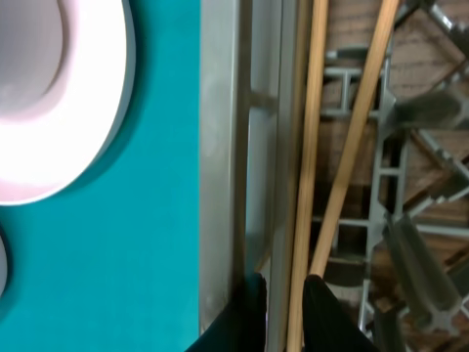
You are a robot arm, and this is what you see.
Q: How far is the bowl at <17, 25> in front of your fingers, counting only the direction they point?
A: 3.6 in along the approach axis.
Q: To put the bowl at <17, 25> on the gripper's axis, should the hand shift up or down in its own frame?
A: It's up.
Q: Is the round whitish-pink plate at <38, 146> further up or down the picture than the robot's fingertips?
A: The round whitish-pink plate at <38, 146> is further up in the picture.
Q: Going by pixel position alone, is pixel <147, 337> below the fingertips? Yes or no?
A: Yes.
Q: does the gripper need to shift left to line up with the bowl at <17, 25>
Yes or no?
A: yes
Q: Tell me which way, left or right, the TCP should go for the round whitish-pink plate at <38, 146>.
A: Left, judging by the image.
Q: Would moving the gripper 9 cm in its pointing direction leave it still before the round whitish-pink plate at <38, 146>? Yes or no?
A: yes
